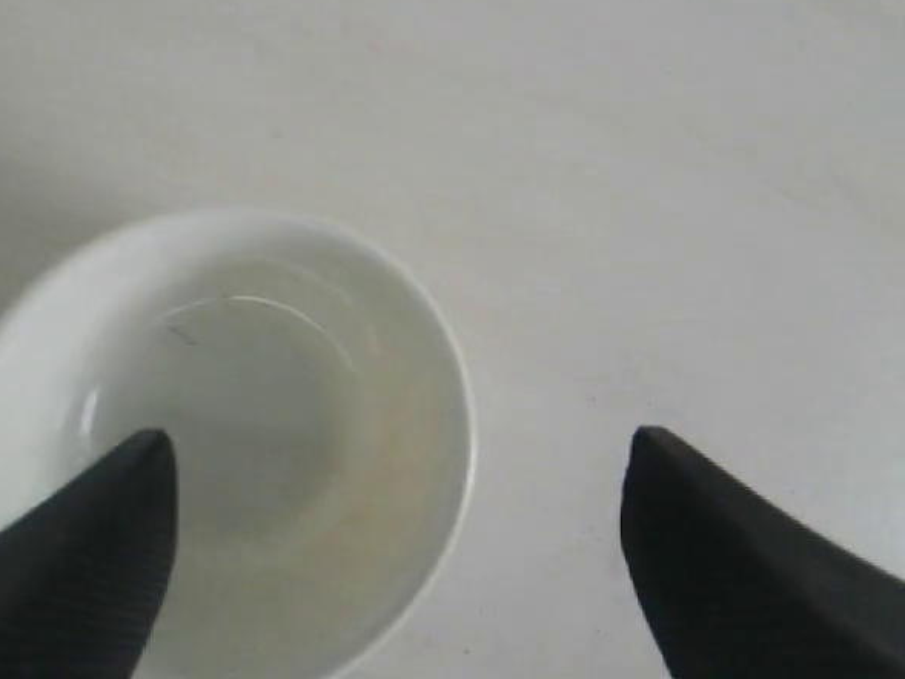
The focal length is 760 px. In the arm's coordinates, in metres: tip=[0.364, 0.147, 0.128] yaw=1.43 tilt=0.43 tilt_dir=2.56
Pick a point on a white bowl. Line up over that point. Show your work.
White bowl: pixel (298, 370)
Going straight down, the gripper lands at: (323, 387)
Error right in the image: about -0.009 m
Error up in the image: about 0.005 m
Image right, in the arm's axes = (cos(yaw), sin(yaw)) = (cos(1.43), sin(1.43)) = (0.140, 0.990)
Image up, in the arm's axes = (-sin(yaw), cos(yaw)) = (-0.990, 0.140)
Move = error right * image right + error up * image up = -0.009 * (0.140, 0.990) + 0.005 * (-0.990, 0.140) = (-0.006, -0.008) m
New position = tip + move = (0.364, 0.147) + (-0.006, -0.008) = (0.358, 0.139) m
Distance to move = sqrt((-0.006)^2 + (-0.008)^2) = 0.010 m
Lined up before moving (within 0.02 m)? 0.010 < 0.02, so yes
